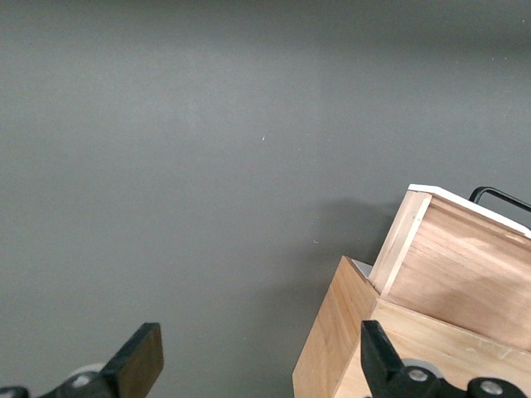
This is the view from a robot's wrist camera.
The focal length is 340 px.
**For alignment with the handle at (482, 189), what lateral step should the arm take? (Unit: m) Tell me briefly.**
Estimate: 0.276 metres right.

**What vertical offset, in the gripper frame, lies between the handle at (482, 189) and the gripper's approach axis? (Unit: m) Tell me briefly.**
I'd say 0.070 metres up.

**Work out how far the handle at (482, 189) is from the camera's viewpoint. (Unit: m) Tell me briefly.**
About 0.457 metres from the camera.

